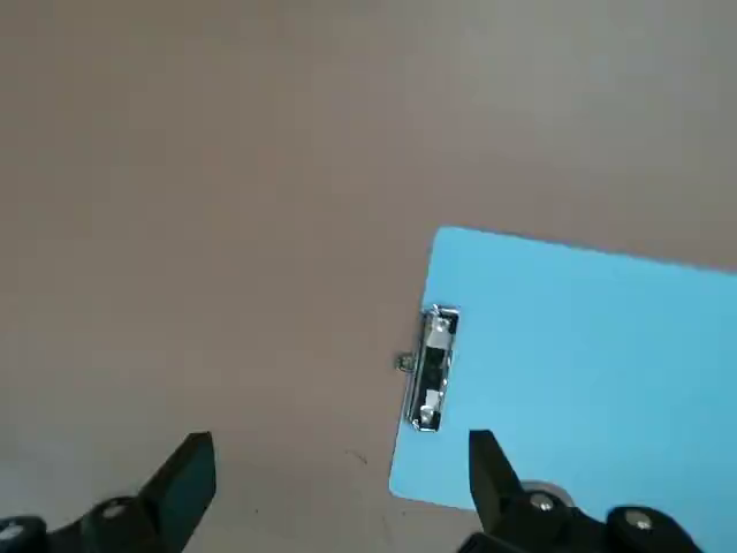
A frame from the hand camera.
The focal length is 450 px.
How much more must the gripper move forward for its fingers to be level with the clipboard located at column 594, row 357?
Around 18.7 centimetres
Compared with the jaws, is the clipboard on the left or the right?
Right
